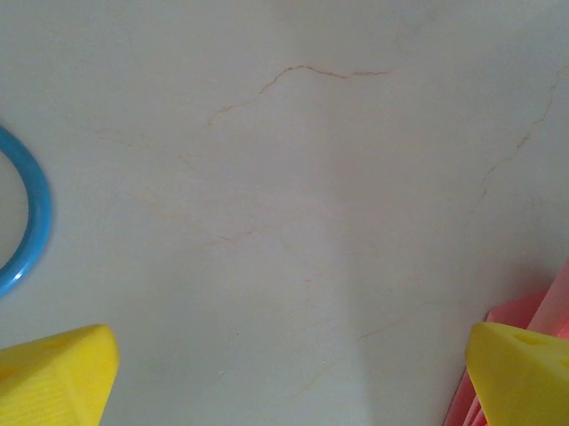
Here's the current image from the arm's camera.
- farther item, the point at (68,52) vs the point at (459,363): point at (459,363)
- depth at the pink paper at (538,302) (m): 0.240
- distance camera to the point at (257,293) (m): 0.189
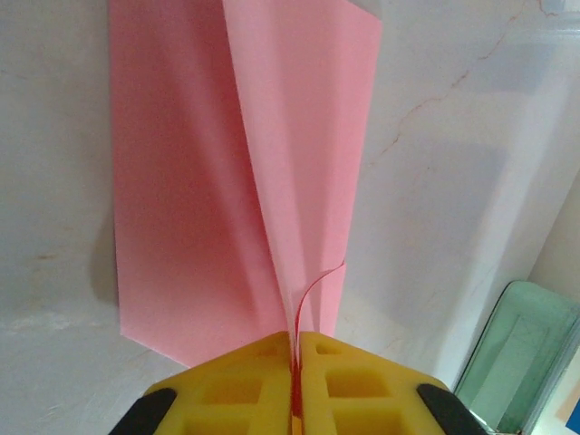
- farther item, the paper at (272,136) vs the point at (244,339): point at (244,339)
- depth at the point at (341,394) (m): 0.072
- distance camera to the point at (121,357) (m): 0.106
